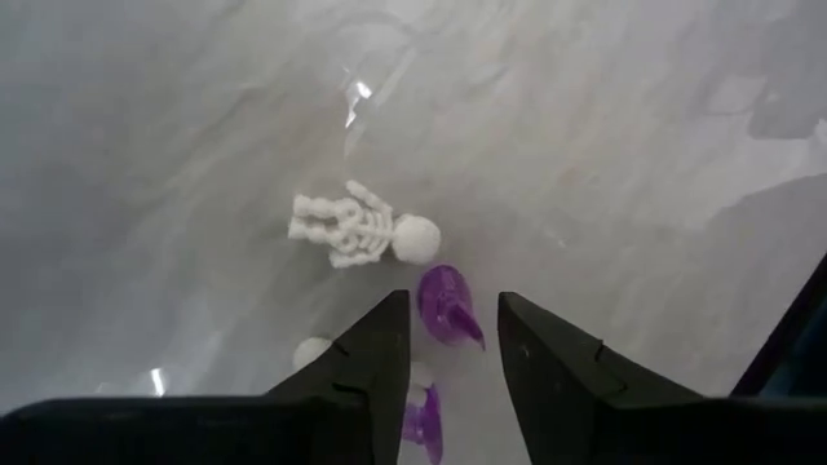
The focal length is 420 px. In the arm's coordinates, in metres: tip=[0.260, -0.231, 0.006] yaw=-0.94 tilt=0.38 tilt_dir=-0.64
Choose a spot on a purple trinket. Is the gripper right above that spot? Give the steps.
Purple trinket: pixel (445, 304)
Spot straight below the gripper: (456, 309)
Error right in the picture ≈ -0.002 m
Error up in the picture ≈ 0.002 m
Picture right, in the arm's axes = (cos(yaw), sin(yaw)) = (cos(-0.94), sin(-0.94)) = (0.590, -0.808)
Picture up, in the arm's axes = (-sin(yaw), cos(yaw)) = (0.808, 0.590)
Move = error right * picture right + error up * picture up = -0.002 * (0.590, -0.808) + 0.002 * (0.808, 0.590) = (0.000, 0.003) m
New position = tip + move = (0.260, -0.231) + (0.000, 0.003) = (0.260, -0.228) m
Length of the move = sqrt(0.000^2 + 0.003^2) = 0.003 m
Lined up (within 0.02 m)? 0.003 < 0.02, so yes
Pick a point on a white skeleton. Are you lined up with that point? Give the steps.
White skeleton: pixel (362, 231)
Spot straight below the gripper: (456, 309)
Error right in the picture ≈ -0.024 m
Error up in the picture ≈ 0.024 m
Picture right, in the arm's axes = (cos(yaw), sin(yaw)) = (cos(-0.94), sin(-0.94)) = (0.590, -0.808)
Picture up, in the arm's axes = (-sin(yaw), cos(yaw)) = (0.808, 0.590)
Move = error right * picture right + error up * picture up = -0.024 * (0.590, -0.808) + 0.024 * (0.808, 0.590) = (0.005, 0.034) m
New position = tip + move = (0.260, -0.231) + (0.005, 0.034) = (0.265, -0.197) m
Length of the move = sqrt(0.005^2 + 0.034^2) = 0.034 m
Lined up (within 0.02 m)? 0.034 >= 0.02, so no
